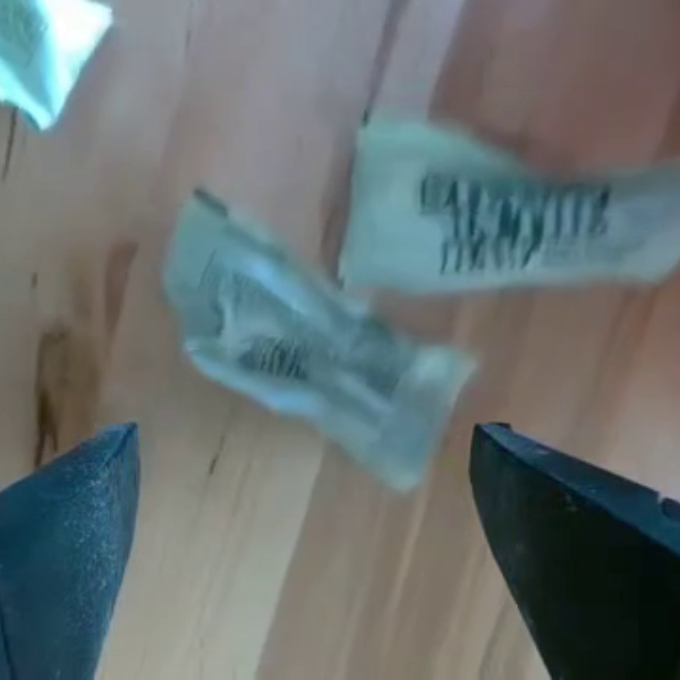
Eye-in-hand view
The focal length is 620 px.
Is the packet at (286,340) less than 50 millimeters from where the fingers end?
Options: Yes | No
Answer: Yes
